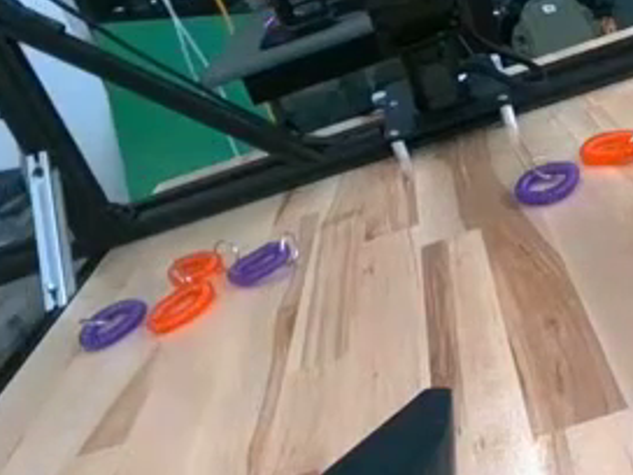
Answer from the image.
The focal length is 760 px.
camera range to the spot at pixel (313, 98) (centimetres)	109.5
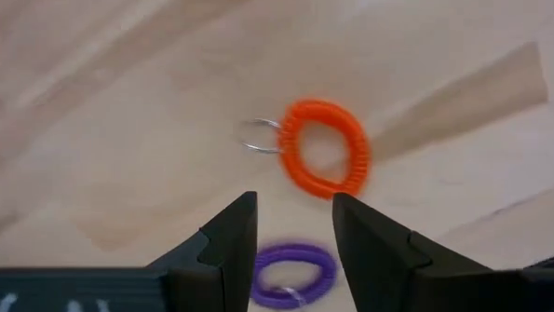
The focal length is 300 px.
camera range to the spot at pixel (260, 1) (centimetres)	13.4
